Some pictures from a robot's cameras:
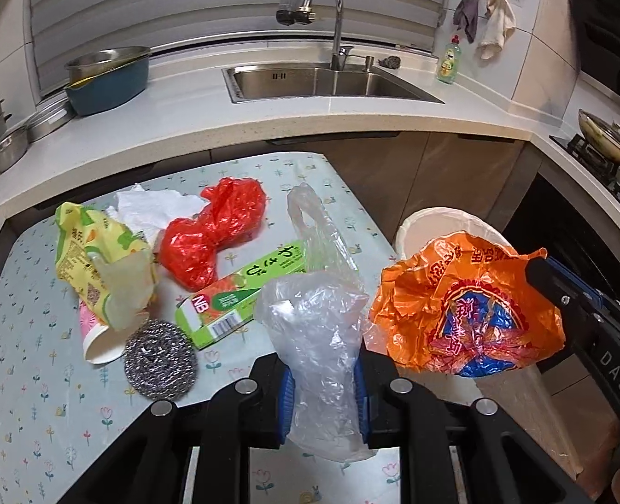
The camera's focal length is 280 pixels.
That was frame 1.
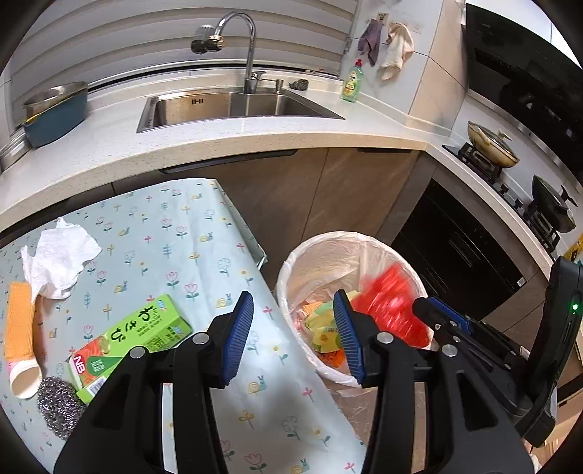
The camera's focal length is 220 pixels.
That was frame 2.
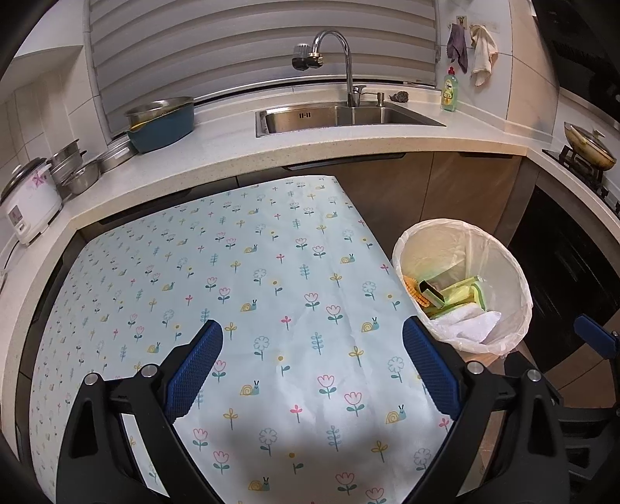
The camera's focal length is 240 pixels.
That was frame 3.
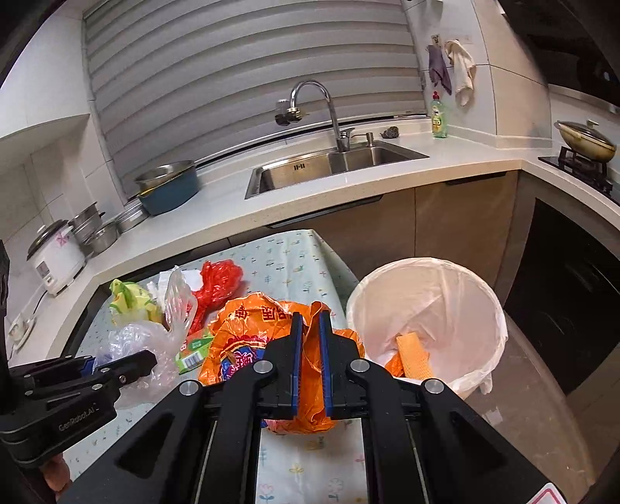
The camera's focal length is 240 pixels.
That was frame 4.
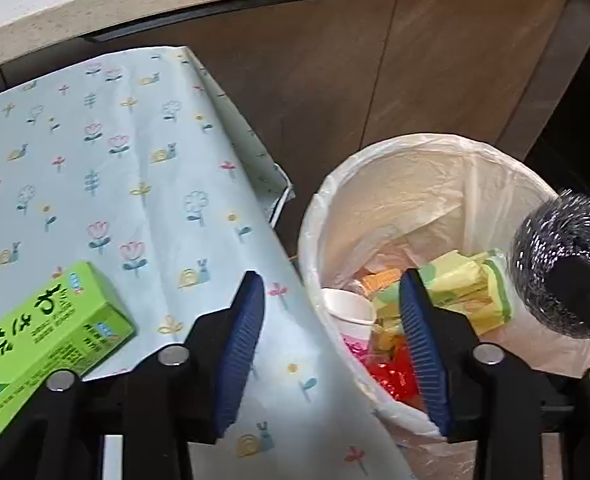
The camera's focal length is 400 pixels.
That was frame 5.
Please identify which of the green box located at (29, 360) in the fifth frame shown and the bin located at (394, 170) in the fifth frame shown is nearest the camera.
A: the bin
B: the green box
B: the green box
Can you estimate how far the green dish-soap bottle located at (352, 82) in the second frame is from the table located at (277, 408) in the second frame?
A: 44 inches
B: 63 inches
A: 44 inches
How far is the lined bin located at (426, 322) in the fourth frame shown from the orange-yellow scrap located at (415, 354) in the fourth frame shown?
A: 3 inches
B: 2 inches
A: 3 inches
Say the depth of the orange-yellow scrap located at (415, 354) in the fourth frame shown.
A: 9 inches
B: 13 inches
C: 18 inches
C: 18 inches
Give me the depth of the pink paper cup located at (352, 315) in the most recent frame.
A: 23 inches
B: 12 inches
B: 12 inches
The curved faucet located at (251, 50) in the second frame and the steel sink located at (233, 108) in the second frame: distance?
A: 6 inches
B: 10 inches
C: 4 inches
B: 10 inches
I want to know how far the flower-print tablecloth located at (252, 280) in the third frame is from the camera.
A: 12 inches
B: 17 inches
A: 12 inches
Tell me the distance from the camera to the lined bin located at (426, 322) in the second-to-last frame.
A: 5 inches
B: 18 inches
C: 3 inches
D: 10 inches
B: 18 inches
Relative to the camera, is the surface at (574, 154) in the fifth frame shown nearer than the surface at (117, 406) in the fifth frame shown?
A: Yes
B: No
B: No
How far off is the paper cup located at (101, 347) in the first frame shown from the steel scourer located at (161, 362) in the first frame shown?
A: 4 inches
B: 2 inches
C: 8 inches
A: 4 inches
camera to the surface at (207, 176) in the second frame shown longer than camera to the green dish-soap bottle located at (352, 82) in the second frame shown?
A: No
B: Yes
A: No
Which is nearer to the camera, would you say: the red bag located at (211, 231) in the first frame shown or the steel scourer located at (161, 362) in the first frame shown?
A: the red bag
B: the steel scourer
B: the steel scourer
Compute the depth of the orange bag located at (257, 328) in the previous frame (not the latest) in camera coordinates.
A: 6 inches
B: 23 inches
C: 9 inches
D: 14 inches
A: 6 inches
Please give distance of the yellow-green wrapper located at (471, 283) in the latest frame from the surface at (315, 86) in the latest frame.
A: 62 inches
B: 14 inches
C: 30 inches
B: 14 inches
